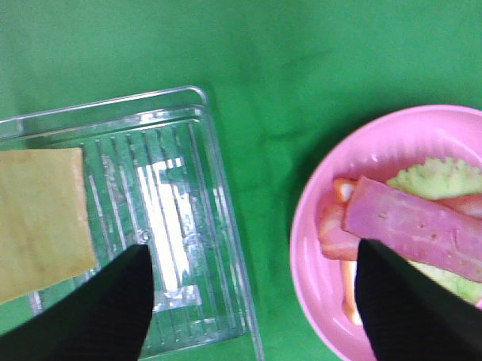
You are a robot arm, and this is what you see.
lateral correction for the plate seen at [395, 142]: right
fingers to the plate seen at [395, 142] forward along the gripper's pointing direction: 18.0 cm
